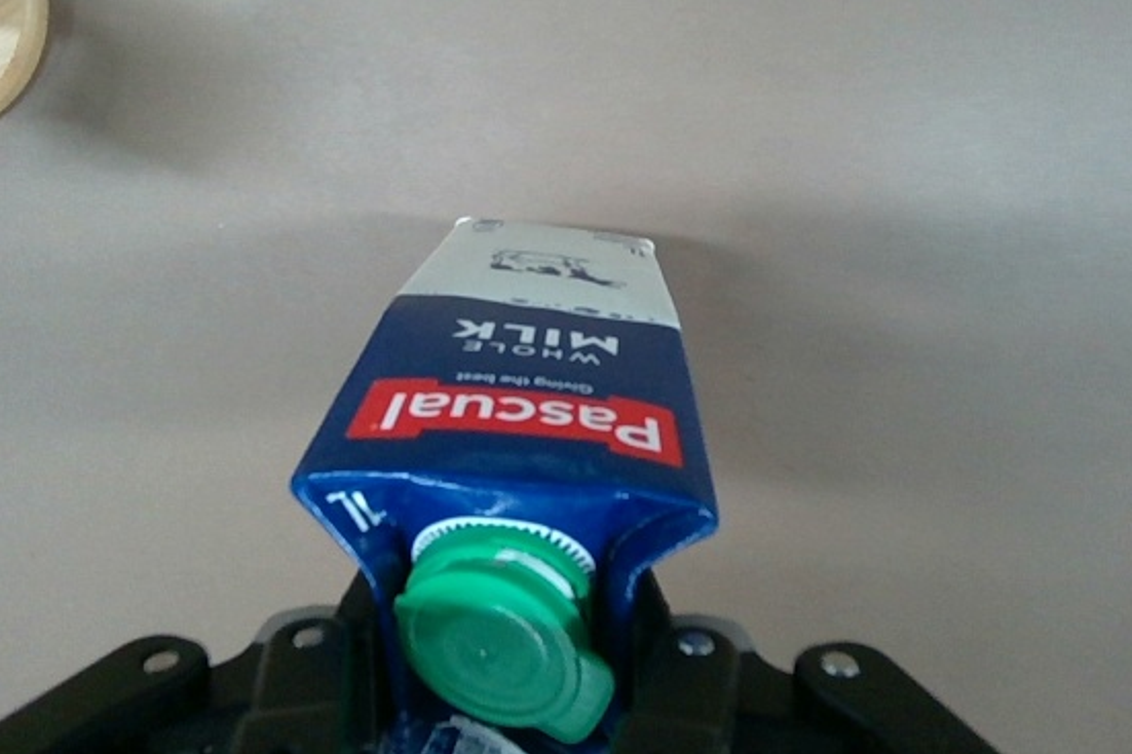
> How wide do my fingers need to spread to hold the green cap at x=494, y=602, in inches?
1.2 inches.
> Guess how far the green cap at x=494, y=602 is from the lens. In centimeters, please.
11.7 centimeters.
